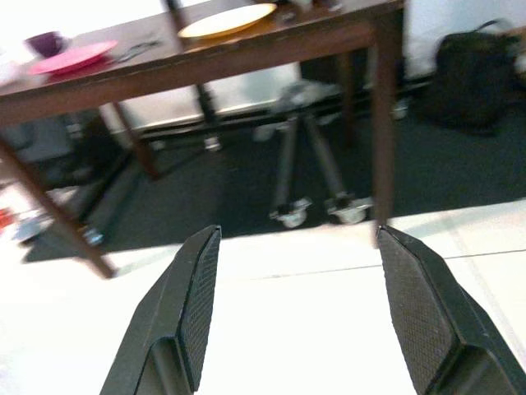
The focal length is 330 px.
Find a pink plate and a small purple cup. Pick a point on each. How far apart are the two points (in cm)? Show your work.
Pink plate: pixel (72, 56), depth ≈ 82.6 cm
Small purple cup: pixel (45, 42), depth ≈ 87.1 cm
Difference in the image plane ≈ 11.0 cm
Depth difference = 87.1 - 82.6 = 4.5 cm
Distance = √(difference in the image plane² + depth difference²) = √(11.0² + 4.5²) = 11.9 cm
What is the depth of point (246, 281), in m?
1.00
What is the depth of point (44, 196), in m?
0.92
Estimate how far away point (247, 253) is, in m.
1.08
